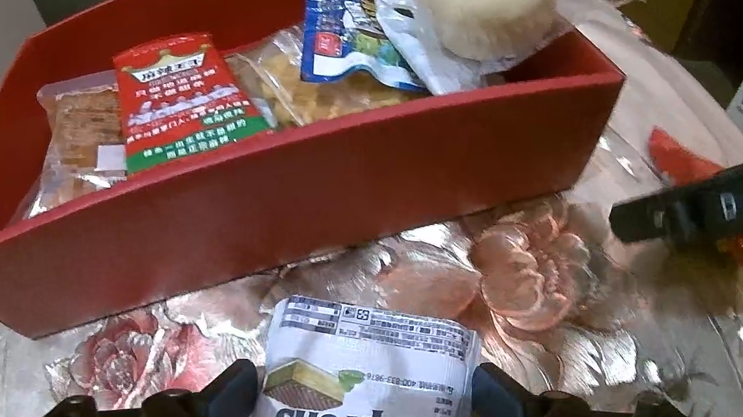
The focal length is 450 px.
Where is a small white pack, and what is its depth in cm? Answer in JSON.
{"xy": [366, 392], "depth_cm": 13.5}
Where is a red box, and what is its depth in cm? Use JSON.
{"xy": [272, 199], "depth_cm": 14.5}
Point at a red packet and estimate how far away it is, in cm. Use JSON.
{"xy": [182, 99], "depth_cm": 17.7}
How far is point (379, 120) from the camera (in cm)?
13.0
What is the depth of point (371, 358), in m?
0.140
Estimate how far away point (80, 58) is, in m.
0.224
